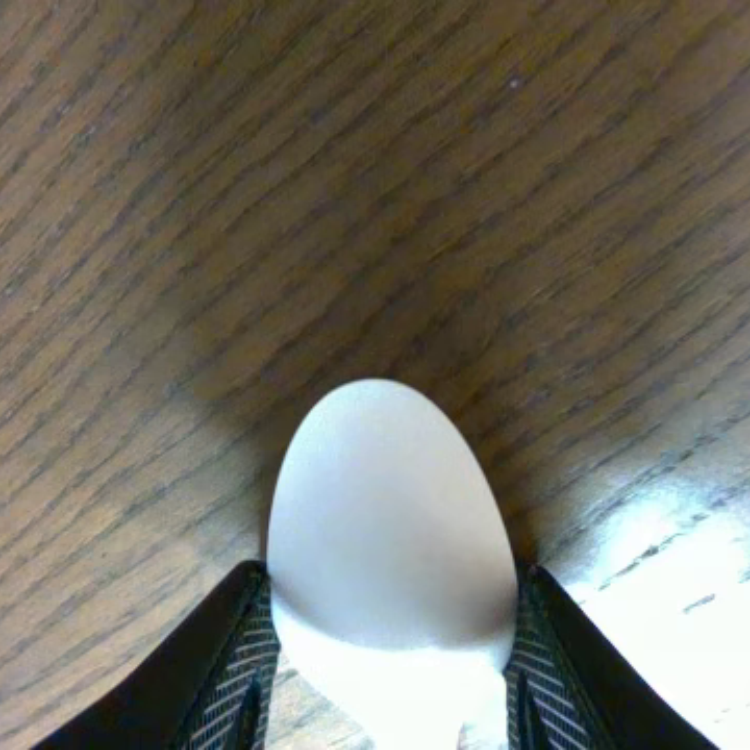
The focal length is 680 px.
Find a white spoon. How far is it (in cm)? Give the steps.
Location: (390, 561)
Endpoints: (267, 564), (513, 564)
Apparent span = 513 − 267 = 246 px
Real span ≈ 3.4 cm
Depth = focal length × real span / apparent span = 680 × 3.4 / 246 = 9.4 cm
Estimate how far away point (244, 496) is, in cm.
9.8
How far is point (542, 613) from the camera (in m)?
0.08
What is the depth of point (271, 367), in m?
0.09
